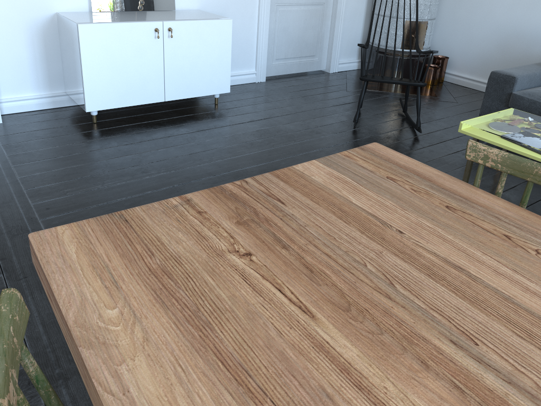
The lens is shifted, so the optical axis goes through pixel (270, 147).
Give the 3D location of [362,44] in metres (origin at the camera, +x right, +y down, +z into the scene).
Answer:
(0.71, -0.80, 3.60)

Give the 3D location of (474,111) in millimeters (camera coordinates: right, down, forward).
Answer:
(1908, -339, 4359)

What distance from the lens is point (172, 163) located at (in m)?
2.90

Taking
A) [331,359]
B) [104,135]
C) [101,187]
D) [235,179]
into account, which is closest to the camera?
[331,359]

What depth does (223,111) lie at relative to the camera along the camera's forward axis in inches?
153

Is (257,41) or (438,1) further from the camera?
(438,1)

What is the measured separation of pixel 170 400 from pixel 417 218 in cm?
69

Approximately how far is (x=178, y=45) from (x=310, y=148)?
1.29 meters

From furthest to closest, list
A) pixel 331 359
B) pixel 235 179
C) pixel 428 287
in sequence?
pixel 235 179 → pixel 428 287 → pixel 331 359

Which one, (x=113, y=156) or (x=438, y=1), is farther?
(x=438, y=1)

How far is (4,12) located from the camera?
3277 mm

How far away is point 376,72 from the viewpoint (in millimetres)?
5306

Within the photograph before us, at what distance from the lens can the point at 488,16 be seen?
191 inches

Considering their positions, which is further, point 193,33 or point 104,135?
point 193,33

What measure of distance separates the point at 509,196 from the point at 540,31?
8.26ft

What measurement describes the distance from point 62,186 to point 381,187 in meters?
1.96

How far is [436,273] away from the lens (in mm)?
889

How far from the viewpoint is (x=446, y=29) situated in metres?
5.28

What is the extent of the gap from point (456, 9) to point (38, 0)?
416cm

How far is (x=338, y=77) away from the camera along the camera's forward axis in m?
5.20

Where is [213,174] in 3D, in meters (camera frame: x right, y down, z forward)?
(-0.34, 0.16, 2.79)

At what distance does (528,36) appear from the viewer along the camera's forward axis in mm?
4586

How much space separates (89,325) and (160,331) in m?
0.11
